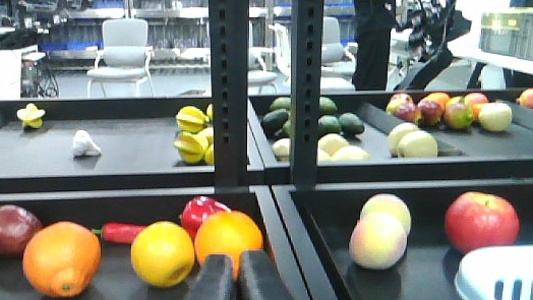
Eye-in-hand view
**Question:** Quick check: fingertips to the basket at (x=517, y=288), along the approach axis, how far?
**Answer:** 27.0 cm

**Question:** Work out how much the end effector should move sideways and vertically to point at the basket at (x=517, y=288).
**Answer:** Right by 25.3 cm, then down by 19.9 cm

